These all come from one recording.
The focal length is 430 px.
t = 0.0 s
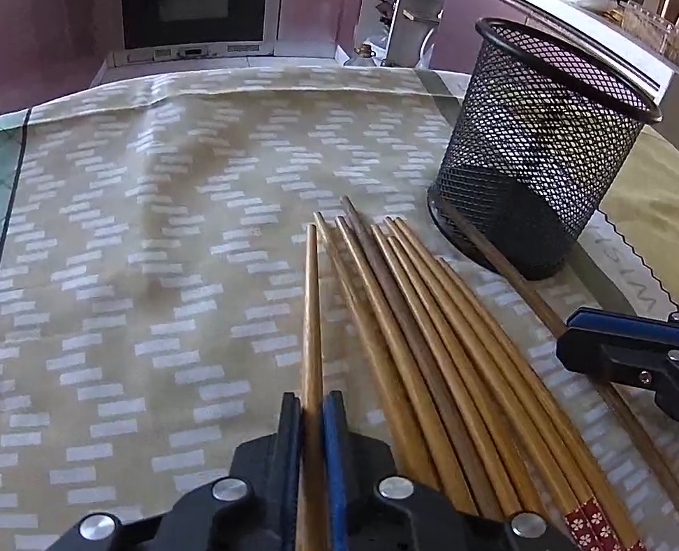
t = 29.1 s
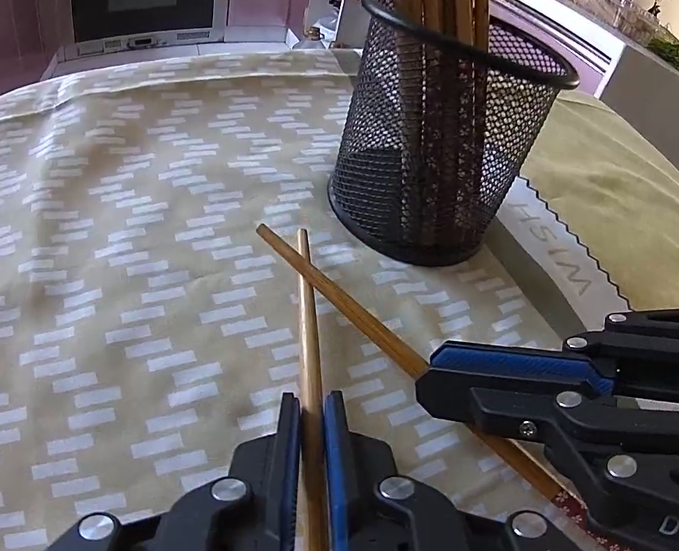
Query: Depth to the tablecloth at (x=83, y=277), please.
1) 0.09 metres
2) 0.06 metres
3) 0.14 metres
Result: 3
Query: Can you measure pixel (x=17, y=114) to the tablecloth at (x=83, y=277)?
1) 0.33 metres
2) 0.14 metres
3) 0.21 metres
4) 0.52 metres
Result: 2
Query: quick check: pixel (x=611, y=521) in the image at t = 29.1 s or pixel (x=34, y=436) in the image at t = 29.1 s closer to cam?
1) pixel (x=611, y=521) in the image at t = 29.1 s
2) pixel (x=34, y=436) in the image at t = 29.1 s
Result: 1
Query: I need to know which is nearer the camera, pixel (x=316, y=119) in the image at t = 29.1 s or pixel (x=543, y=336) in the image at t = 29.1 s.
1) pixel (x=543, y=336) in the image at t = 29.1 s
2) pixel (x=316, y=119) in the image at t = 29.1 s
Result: 1
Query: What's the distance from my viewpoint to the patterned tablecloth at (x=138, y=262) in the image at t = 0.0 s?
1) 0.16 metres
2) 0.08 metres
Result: 1
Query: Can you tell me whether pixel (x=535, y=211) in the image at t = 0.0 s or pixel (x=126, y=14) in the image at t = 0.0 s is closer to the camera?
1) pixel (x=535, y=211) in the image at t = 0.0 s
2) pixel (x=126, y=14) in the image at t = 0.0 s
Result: 1
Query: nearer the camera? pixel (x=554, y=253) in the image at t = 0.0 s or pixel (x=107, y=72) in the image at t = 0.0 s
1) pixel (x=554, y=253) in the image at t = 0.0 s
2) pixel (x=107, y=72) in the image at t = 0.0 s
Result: 1
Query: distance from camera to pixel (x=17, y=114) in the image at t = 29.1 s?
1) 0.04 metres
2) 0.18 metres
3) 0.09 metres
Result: 2
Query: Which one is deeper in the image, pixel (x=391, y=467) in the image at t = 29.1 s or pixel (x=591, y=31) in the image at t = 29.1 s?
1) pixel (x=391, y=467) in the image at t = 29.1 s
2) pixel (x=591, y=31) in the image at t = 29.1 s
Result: 2
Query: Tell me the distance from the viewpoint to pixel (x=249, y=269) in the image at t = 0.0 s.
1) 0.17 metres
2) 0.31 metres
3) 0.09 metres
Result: 1
